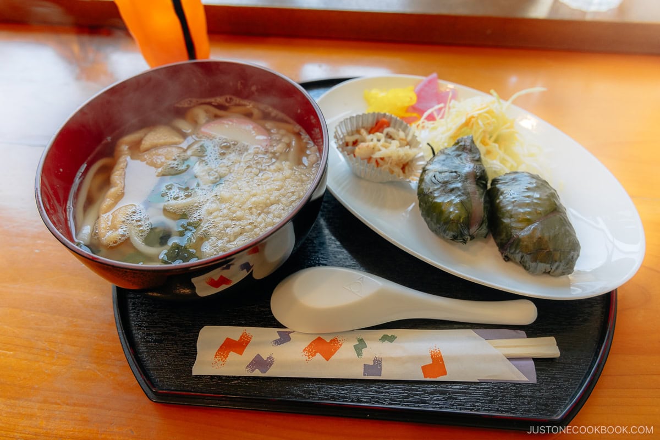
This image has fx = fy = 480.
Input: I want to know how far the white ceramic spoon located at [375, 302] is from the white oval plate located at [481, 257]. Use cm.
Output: 9.4
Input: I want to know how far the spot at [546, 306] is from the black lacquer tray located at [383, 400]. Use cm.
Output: 13.4
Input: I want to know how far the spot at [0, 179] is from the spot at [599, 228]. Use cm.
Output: 49.7
